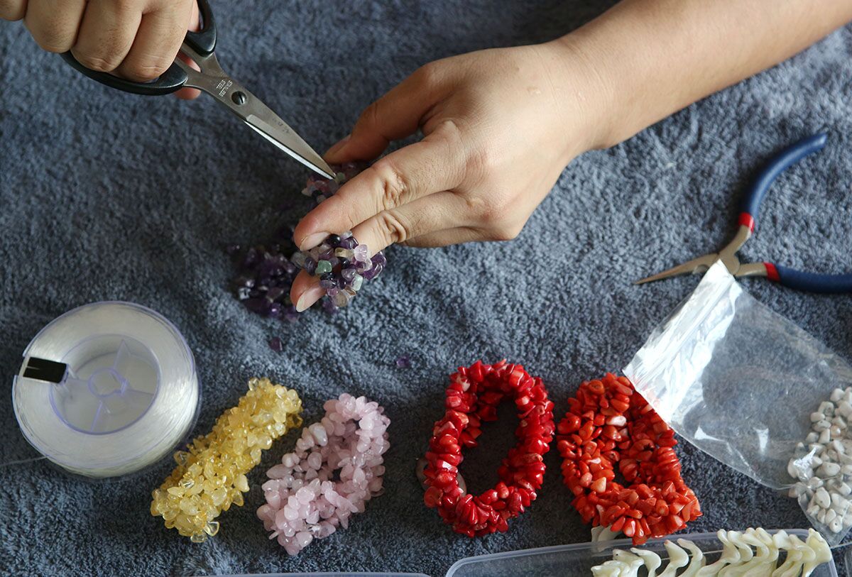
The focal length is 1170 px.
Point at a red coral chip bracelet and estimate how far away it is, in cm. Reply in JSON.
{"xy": [464, 431], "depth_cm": 51.2}
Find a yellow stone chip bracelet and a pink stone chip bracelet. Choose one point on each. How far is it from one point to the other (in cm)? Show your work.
Yellow stone chip bracelet: at (224, 460), depth: about 50.5 cm
Pink stone chip bracelet: at (317, 478), depth: about 51.1 cm
Difference in the image plane: about 4.1 cm
Depth difference = 51.1 - 50.5 = 0.6 cm
Total distance = sqrt(difference in the image plane^2 + depth difference^2) = sqrt(4.1^2 + 0.6^2) = 4.1 cm
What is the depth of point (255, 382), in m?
0.52
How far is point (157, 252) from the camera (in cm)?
54.4
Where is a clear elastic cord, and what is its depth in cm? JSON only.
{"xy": [107, 390], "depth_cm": 52.0}
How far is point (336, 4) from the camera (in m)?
0.59
